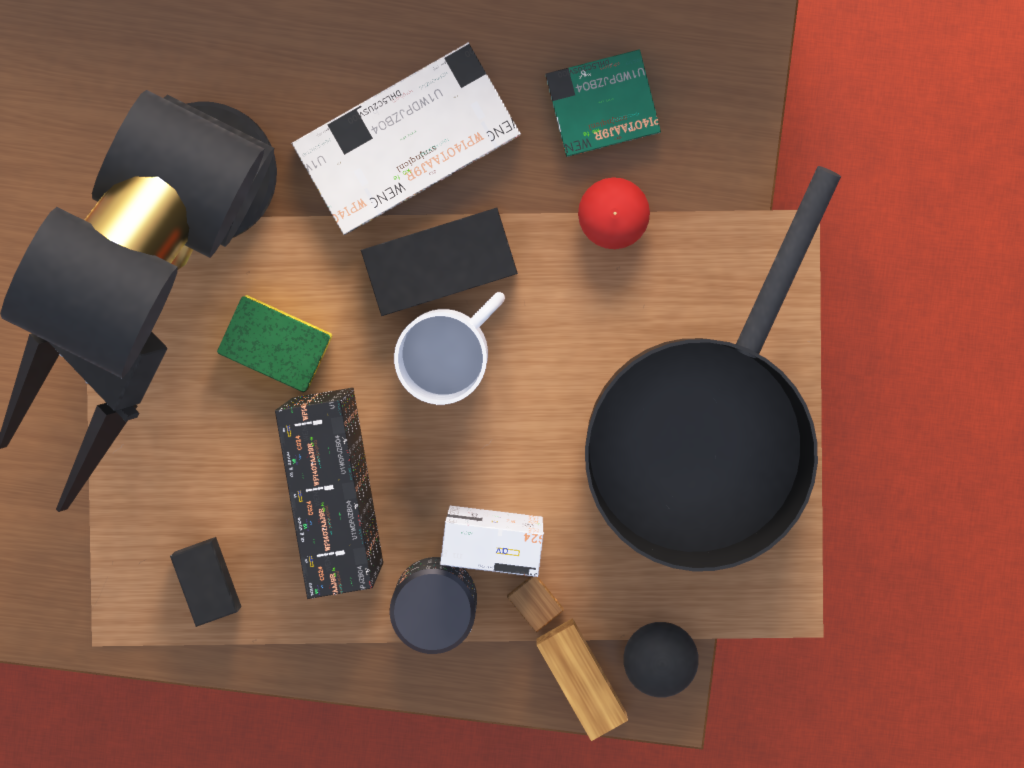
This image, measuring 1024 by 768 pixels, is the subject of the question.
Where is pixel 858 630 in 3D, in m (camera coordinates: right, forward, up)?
(0.374, 3.562, -0.266)

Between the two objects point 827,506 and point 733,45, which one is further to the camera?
point 827,506

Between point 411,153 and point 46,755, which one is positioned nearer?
point 411,153

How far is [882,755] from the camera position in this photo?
3568mm

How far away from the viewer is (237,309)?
290.0cm

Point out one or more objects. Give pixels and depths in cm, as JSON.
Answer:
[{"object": "ball", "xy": [661, 659], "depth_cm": 288.4}, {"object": "can", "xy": [433, 606], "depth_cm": 283.9}]

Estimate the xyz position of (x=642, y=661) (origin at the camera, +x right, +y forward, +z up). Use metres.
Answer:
(0.114, 2.889, -0.243)

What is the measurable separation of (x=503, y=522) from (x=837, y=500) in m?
0.798

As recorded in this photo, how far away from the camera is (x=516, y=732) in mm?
3569

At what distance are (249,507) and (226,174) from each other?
49.8 cm

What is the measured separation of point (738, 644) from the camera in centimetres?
356.3

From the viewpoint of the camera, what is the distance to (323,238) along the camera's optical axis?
2.935 m

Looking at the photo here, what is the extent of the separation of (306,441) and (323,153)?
29.7 centimetres

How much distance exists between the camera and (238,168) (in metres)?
2.532

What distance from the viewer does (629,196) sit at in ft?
9.445

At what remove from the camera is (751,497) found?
9.646ft

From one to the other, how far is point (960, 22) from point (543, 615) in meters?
0.957
